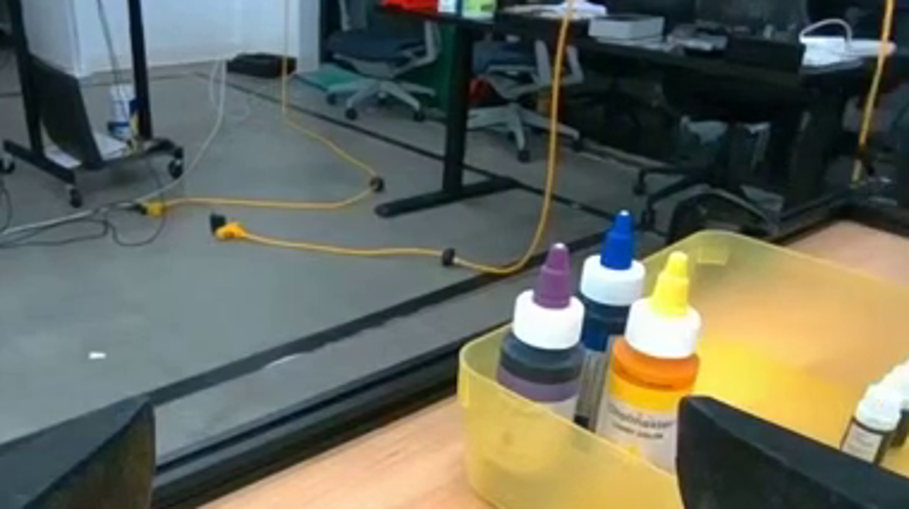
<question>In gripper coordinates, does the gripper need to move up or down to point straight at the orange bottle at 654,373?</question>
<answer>down</answer>
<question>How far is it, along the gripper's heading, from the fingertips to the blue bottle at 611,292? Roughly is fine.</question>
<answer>~9 inches</answer>
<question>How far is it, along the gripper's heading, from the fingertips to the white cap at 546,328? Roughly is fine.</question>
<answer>~8 inches</answer>
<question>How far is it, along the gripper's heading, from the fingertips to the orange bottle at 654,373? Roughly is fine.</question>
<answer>~7 inches</answer>
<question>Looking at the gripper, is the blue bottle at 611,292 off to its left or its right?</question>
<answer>right</answer>
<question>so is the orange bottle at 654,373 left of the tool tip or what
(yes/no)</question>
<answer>no</answer>
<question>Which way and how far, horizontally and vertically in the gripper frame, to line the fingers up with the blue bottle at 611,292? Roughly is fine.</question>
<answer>right: 4 inches, down: 2 inches</answer>
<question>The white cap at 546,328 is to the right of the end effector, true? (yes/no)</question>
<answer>yes</answer>
